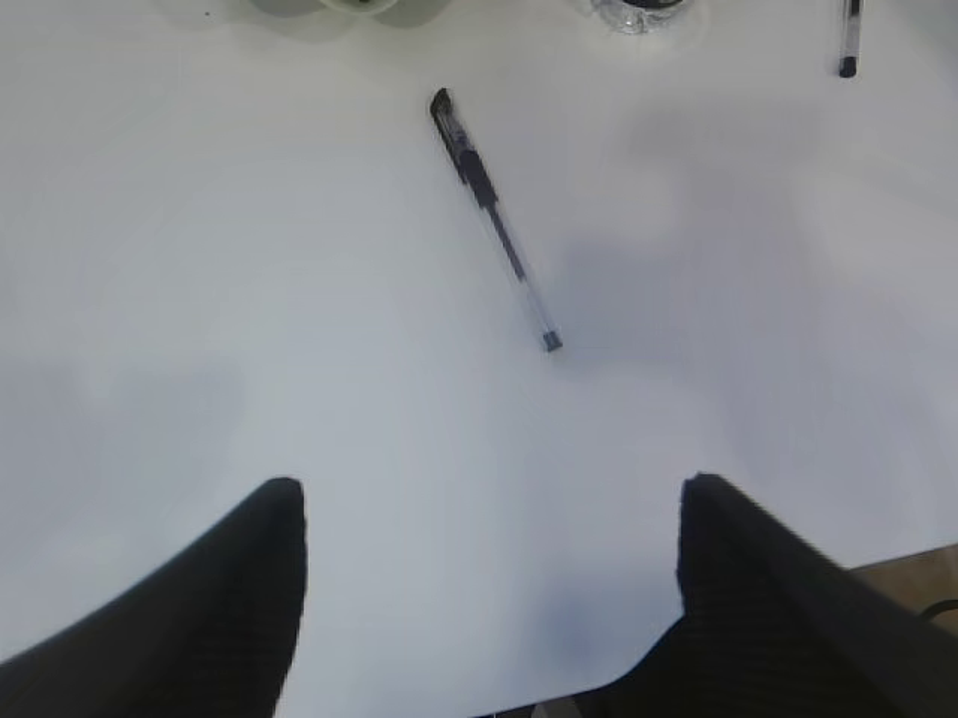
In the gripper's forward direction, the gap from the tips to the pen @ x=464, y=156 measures 11.4 in.
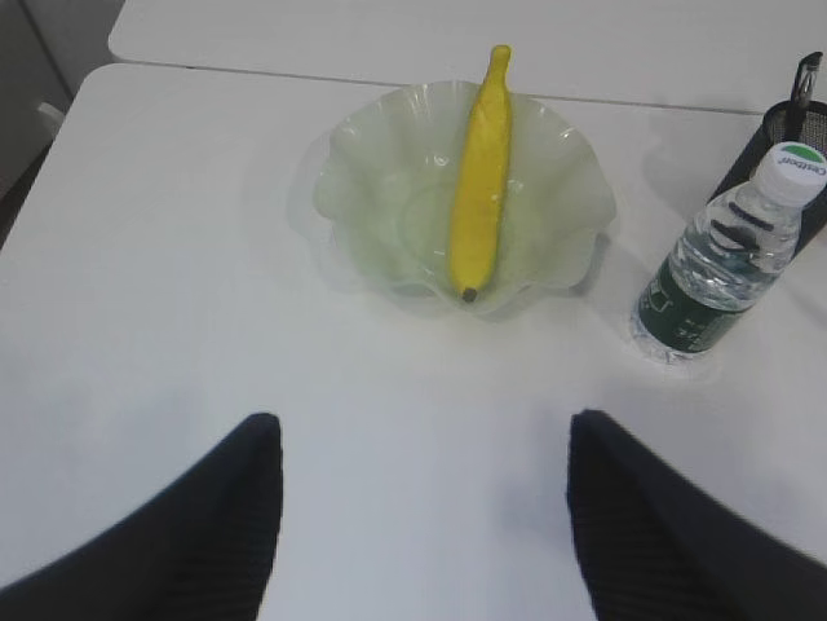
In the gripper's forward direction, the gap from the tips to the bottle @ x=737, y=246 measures 9.5 in.
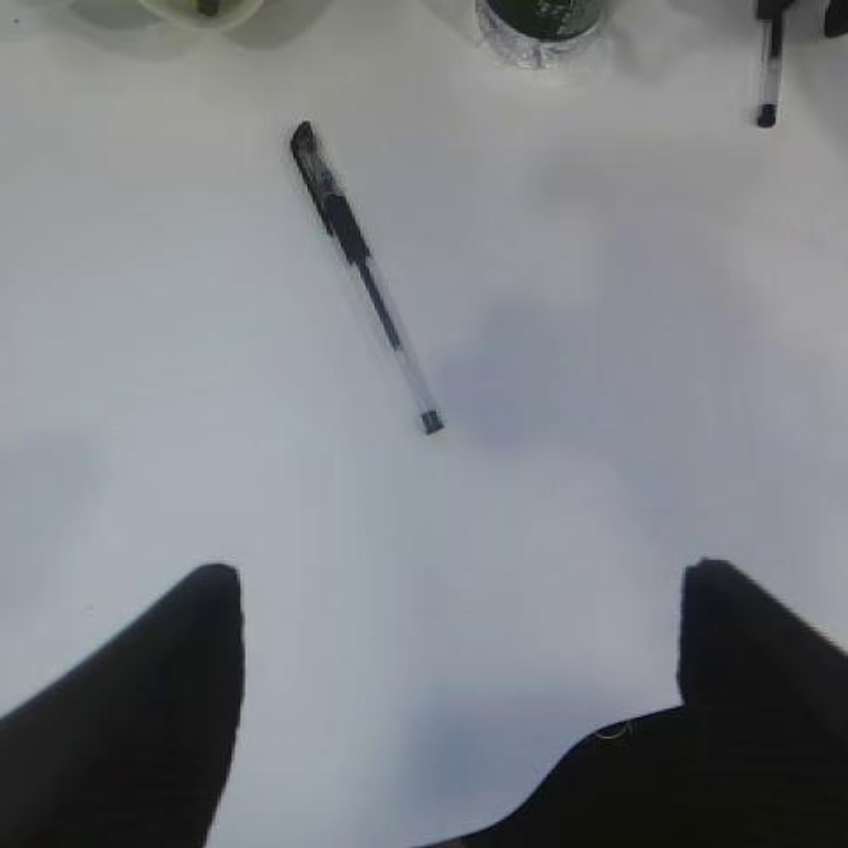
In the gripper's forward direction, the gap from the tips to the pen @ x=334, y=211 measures 11.2 in.
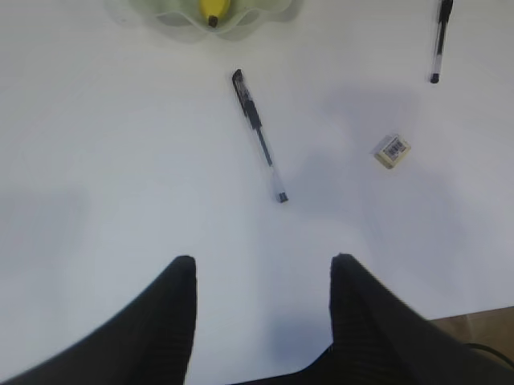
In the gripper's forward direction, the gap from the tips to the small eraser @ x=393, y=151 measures 11.8 in.
